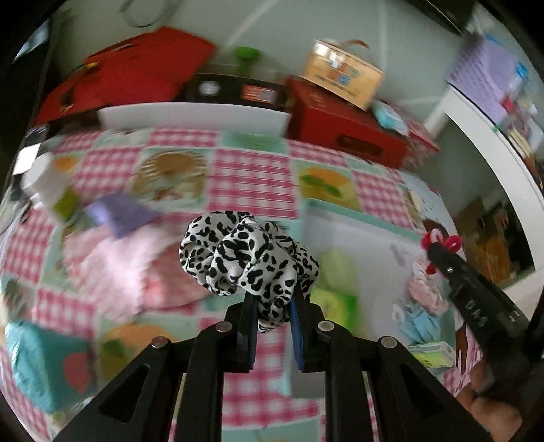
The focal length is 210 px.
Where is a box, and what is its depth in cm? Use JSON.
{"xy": [325, 120], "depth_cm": 40.5}
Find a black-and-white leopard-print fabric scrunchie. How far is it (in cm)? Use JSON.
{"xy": [227, 251], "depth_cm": 9.4}
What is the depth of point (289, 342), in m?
0.197
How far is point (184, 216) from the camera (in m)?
0.241
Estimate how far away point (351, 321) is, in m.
0.194
